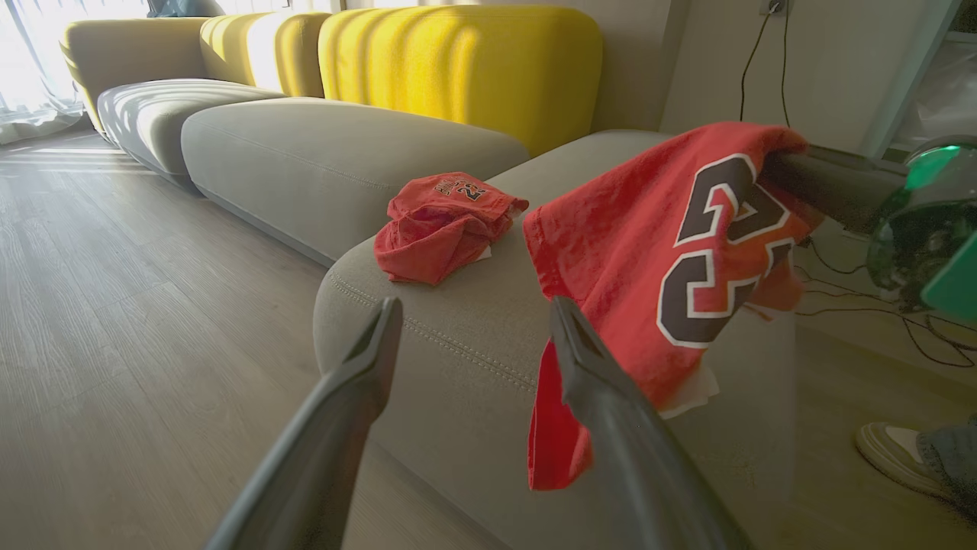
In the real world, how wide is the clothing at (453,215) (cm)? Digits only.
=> 17
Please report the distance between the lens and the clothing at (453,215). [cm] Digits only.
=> 42
